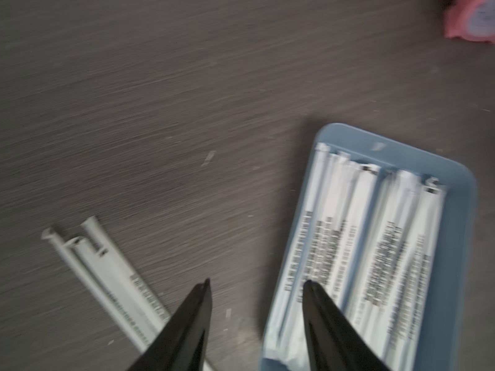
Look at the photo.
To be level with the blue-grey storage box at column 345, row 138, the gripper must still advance 17.4 cm.
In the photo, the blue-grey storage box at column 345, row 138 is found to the right of the gripper.
